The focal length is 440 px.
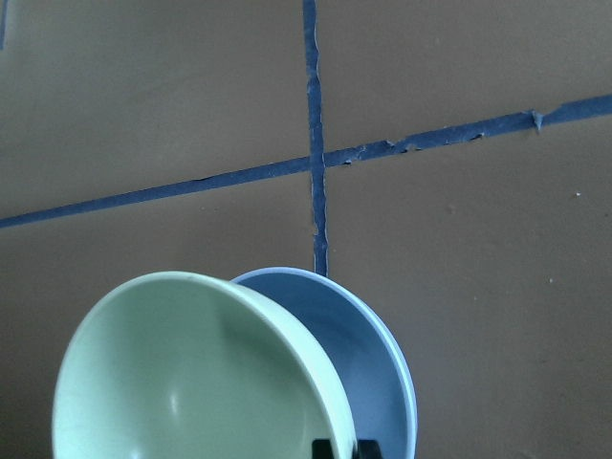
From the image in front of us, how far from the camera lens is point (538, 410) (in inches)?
8.44

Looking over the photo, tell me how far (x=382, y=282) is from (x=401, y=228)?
34 mm

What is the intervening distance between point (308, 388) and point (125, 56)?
1.129ft

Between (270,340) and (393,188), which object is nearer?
(270,340)

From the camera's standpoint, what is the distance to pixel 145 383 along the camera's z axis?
0.21 m

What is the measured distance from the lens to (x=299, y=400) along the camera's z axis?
19.5cm

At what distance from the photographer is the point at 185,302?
196mm

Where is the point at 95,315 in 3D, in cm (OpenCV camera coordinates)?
(-9.1, 3.7, 18.9)

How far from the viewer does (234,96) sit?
12.97 inches

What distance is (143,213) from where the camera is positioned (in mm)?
360

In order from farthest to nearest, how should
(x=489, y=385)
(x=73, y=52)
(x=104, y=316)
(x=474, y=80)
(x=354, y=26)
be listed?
1. (x=73, y=52)
2. (x=354, y=26)
3. (x=474, y=80)
4. (x=489, y=385)
5. (x=104, y=316)

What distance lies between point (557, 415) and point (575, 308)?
52 mm

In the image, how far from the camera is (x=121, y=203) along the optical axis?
37.4 centimetres

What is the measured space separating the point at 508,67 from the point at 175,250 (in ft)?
0.83

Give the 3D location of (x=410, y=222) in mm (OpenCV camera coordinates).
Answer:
(60, -3, 255)

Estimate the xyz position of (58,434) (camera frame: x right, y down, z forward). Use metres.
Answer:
(-0.108, 0.090, 0.191)

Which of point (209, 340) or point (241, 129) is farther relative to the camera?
point (241, 129)

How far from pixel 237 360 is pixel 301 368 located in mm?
42

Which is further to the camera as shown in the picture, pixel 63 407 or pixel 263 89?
pixel 263 89

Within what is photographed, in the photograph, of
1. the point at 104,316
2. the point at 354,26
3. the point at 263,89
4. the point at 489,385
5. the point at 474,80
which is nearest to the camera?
the point at 104,316

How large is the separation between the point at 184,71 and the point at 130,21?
0.09 m

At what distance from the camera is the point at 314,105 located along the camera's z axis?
0.971ft

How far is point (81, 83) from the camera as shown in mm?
422
